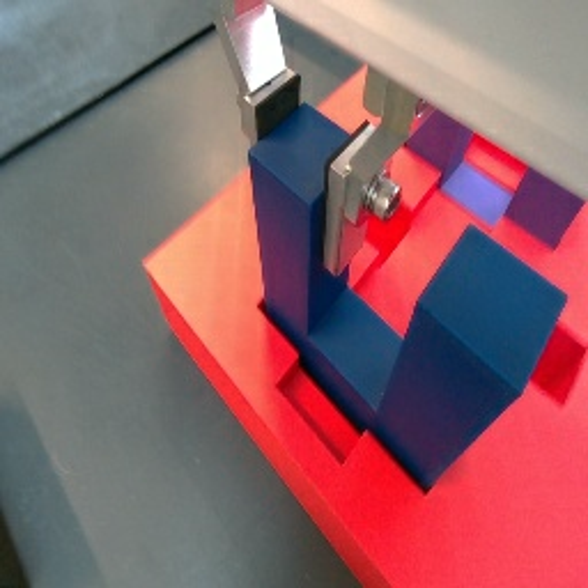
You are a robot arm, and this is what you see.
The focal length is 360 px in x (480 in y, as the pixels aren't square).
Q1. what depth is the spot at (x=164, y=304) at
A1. 21.7 centimeters.

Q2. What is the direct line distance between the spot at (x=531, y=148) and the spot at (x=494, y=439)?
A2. 12.8 centimeters.

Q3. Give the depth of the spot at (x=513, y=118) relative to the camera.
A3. 6.1 centimeters.

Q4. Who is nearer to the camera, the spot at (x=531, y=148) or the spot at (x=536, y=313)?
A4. The spot at (x=531, y=148).

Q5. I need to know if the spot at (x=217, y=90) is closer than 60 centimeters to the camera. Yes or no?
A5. Yes.

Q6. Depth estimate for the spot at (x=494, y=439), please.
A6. 15.8 centimeters.

